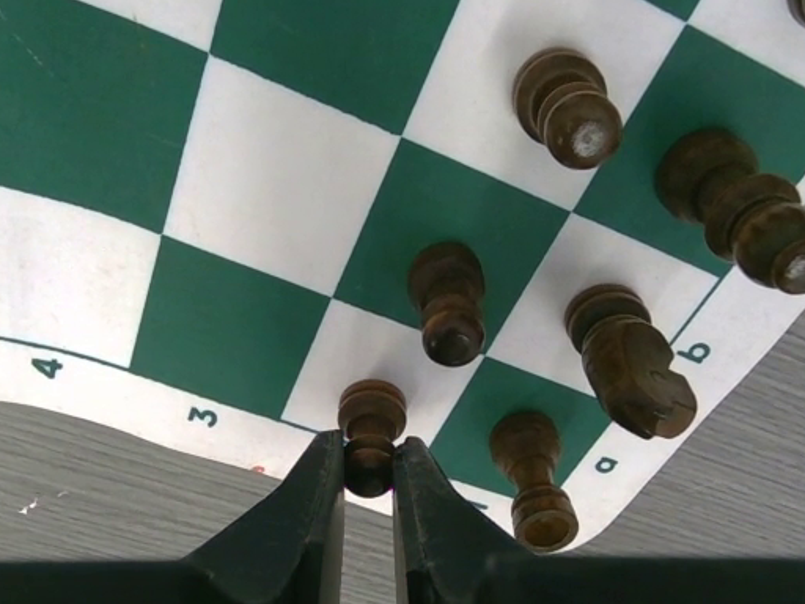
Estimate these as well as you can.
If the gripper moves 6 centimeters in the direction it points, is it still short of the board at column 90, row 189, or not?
No.
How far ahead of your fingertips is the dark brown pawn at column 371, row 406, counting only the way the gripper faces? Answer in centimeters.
Approximately 1 centimeter.
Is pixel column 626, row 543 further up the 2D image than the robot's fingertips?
No.
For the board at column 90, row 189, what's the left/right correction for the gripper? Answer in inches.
Left by 2 inches.
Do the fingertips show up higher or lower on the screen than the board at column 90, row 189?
In the photo, the fingertips appear lower than the board at column 90, row 189.
